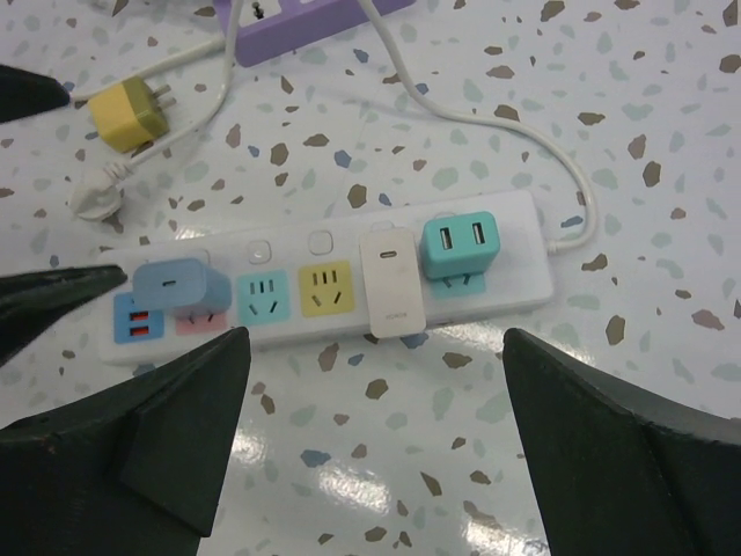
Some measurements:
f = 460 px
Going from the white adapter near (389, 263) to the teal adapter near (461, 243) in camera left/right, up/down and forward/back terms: 39 mm right, 11 mm up and 14 mm forward.
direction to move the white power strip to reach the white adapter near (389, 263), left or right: left
